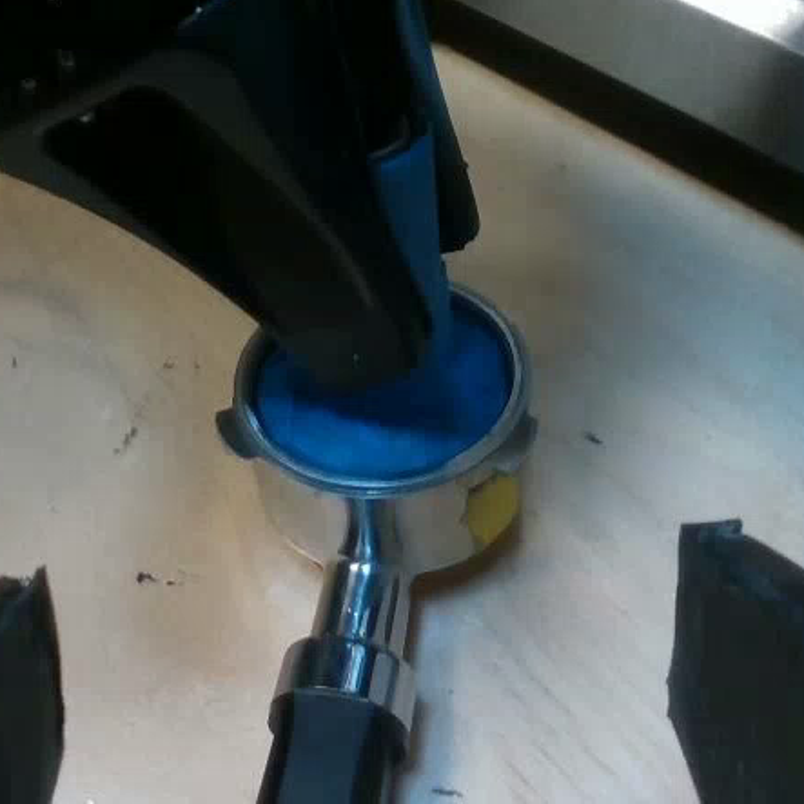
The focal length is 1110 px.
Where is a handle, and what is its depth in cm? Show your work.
Pixel: (336, 748)
Edges: (273, 746), (403, 746)
Size in pixels = 403 - 273 = 130 px
Actual size ≈ 2.4 cm
Distance from the camera = focal length × actual size / size in pixels = 1110 × 2.4 / 130 = 20.5 cm
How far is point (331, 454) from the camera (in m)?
0.210
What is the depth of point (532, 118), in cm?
31.8
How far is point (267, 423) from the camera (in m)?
0.216
